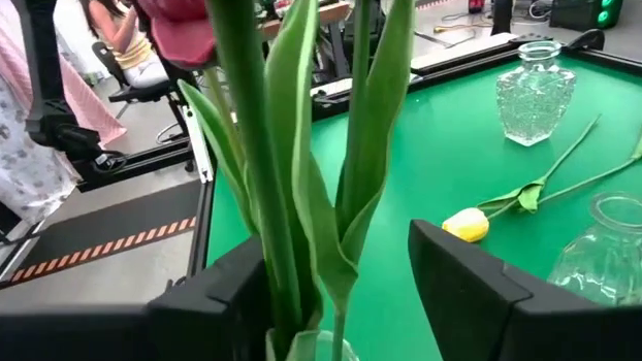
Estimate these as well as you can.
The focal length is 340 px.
point 122,198 camera depth ... 239 centimetres
point 130,60 camera depth ... 208 centimetres
point 412,290 camera depth ... 33 centimetres
point 9,280 camera depth ... 191 centimetres
point 438,118 camera depth ... 59 centimetres
point 133,185 camera depth ... 252 centimetres
depth at point 87,258 ... 191 centimetres
